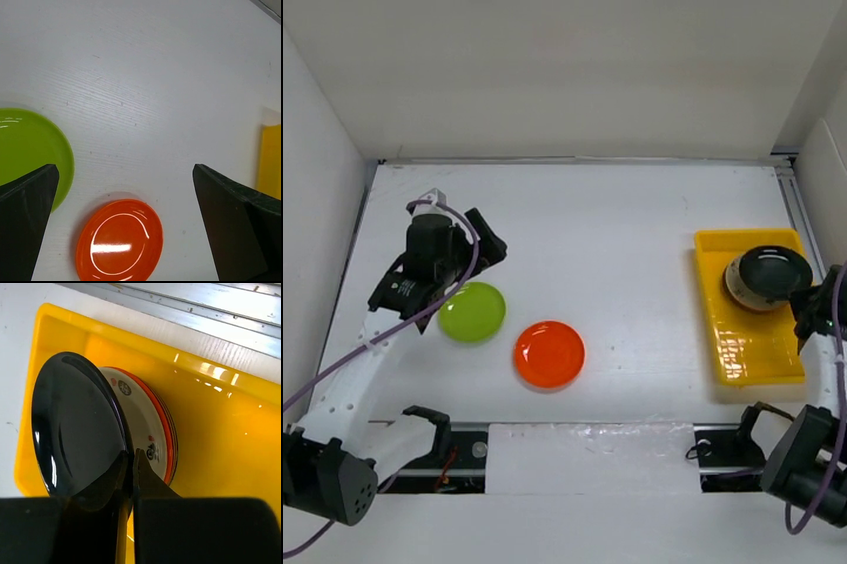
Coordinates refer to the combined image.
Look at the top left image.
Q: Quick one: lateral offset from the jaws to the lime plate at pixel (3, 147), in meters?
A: left 0.16
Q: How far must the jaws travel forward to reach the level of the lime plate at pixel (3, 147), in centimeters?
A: 9
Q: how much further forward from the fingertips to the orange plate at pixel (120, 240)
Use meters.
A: 0.03
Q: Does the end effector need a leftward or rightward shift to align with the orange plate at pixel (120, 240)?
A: left
